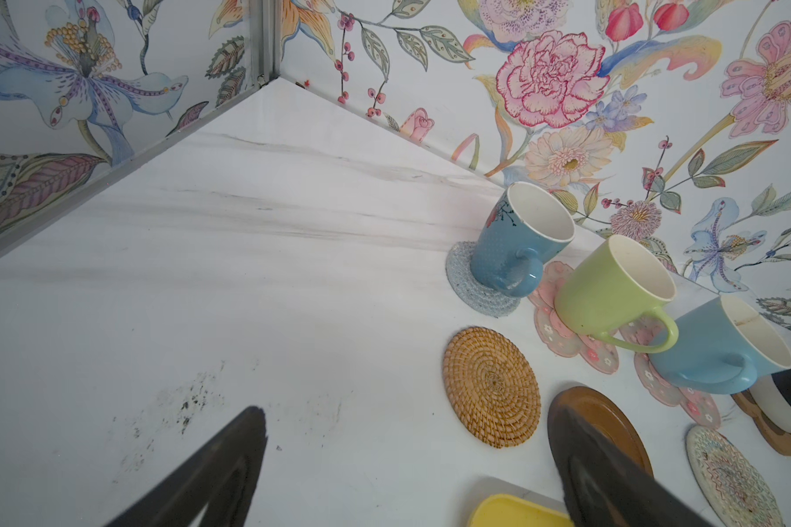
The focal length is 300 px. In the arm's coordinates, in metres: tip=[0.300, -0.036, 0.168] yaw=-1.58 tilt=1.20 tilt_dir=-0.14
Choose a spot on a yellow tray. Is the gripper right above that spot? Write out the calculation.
Yellow tray: at (514, 507)
Where the gripper would land: (331, 484)
Error right in the image ≈ 0.143 m
Error up in the image ≈ -0.012 m
Image right, in the arm's axes = (cos(yaw), sin(yaw)) = (cos(-1.58), sin(-1.58)) = (-0.009, -1.000)
Image up, in the arm's axes = (-sin(yaw), cos(yaw)) = (1.000, -0.009)
Move = error right × image right + error up × image up = 0.143 × (-0.009, -1.000) + (-0.012) × (1.000, -0.009) = (-0.013, -0.143) m
New position = tip + move = (0.300, -0.036) + (-0.013, -0.143) = (0.287, -0.179) m
Distance to move = √((-0.013)² + (-0.143)²) = 0.144 m
Lined up (within 0.02 m)? 0.144 ≥ 0.02, so no
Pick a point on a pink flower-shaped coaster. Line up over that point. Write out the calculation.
Pink flower-shaped coaster: at (569, 344)
Where the gripper would land: (331, 484)
Error right in the image ≈ 0.268 m
Error up in the image ≈ 0.136 m
Image right, in the arm's axes = (cos(yaw), sin(yaw)) = (cos(-1.58), sin(-1.58)) = (-0.009, -1.000)
Image up, in the arm's axes = (-sin(yaw), cos(yaw)) = (1.000, -0.009)
Move = error right × image right + error up × image up = 0.268 × (-0.009, -1.000) + 0.136 × (1.000, -0.009) = (0.134, -0.269) m
New position = tip + move = (0.300, -0.036) + (0.134, -0.269) = (0.434, -0.305) m
Distance to move = √(0.134² + (-0.269)²) = 0.301 m
Already lined up (within 0.02 m)? 0.301 ≥ 0.02, so no
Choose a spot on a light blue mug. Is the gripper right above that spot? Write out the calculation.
Light blue mug: at (528, 229)
Where the gripper would land: (331, 484)
Error right in the image ≈ 0.141 m
Error up in the image ≈ 0.178 m
Image right, in the arm's axes = (cos(yaw), sin(yaw)) = (cos(-1.58), sin(-1.58)) = (-0.009, -1.000)
Image up, in the arm's axes = (-sin(yaw), cos(yaw)) = (1.000, -0.009)
Move = error right × image right + error up × image up = 0.141 × (-0.009, -1.000) + 0.178 × (1.000, -0.009) = (0.177, -0.143) m
New position = tip + move = (0.300, -0.036) + (0.177, -0.143) = (0.477, -0.179) m
Distance to move = √(0.177² + (-0.143)²) = 0.228 m
Lined up (within 0.02 m)? 0.228 ≥ 0.02, so no
